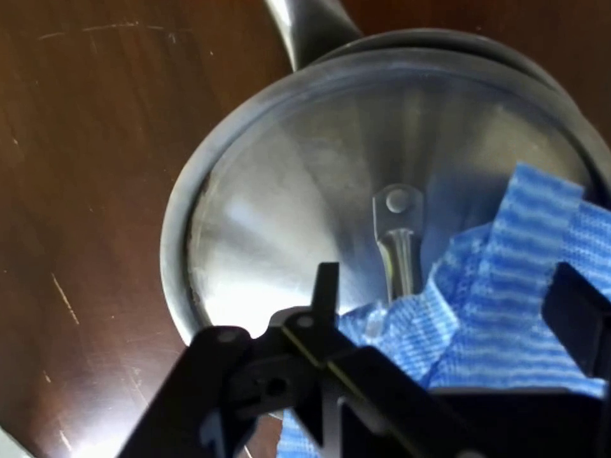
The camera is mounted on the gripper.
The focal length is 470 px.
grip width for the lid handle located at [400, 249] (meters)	0.016
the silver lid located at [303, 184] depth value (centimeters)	17.3
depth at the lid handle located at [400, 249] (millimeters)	169
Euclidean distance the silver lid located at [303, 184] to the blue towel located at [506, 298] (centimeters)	8.3
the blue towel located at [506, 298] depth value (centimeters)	15.7
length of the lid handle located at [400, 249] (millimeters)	40
